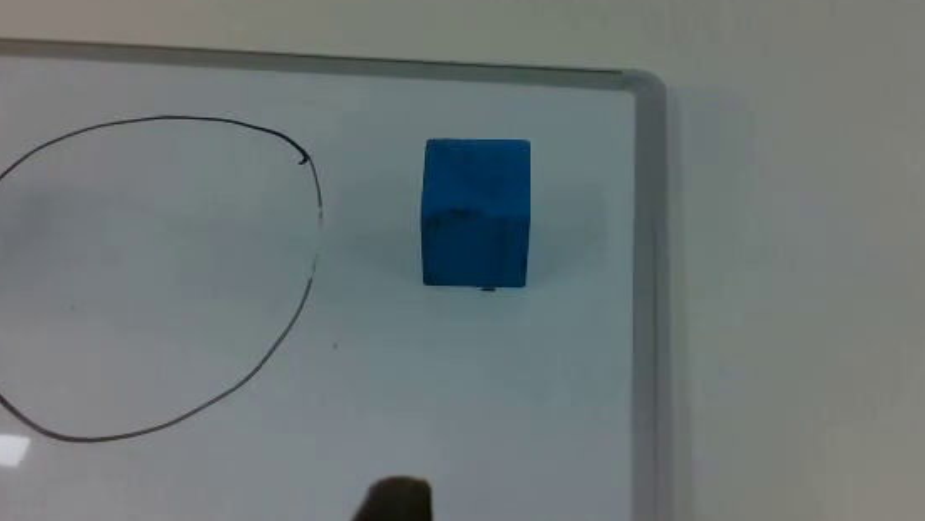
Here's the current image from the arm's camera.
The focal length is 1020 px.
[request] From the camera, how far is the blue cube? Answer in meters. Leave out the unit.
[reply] 0.453
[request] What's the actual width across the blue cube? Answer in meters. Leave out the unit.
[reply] 0.048
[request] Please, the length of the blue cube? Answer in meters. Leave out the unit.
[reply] 0.069
